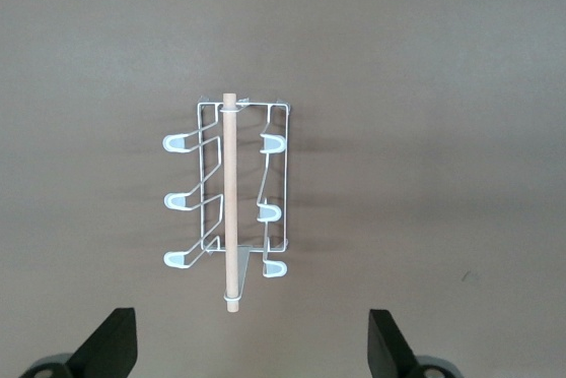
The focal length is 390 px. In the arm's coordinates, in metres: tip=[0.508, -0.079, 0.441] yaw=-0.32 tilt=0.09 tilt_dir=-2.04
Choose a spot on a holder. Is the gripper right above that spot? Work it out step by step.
Holder: pixel (228, 195)
Spot straight below the gripper: (274, 173)
Gap right in the picture ≈ -0.045 m
Gap up in the picture ≈ 0.003 m
Picture right, in the arm's axes = (cos(yaw), sin(yaw)) = (cos(-0.32), sin(-0.32)) = (0.949, -0.315)
Picture up, in the arm's axes = (-sin(yaw), cos(yaw)) = (0.315, 0.949)
Move = gap right × picture right + gap up × picture up = -0.045 × (0.949, -0.315) + 0.003 × (0.315, 0.949) = (-0.042, 0.017) m
Target = tip + move = (0.508, -0.079) + (-0.042, 0.017) = (0.466, -0.062) m
Length of the move = √((-0.042)² + 0.017²) = 0.045 m
Lined up (within 0.02 m)? 0.045 ≥ 0.02, so no
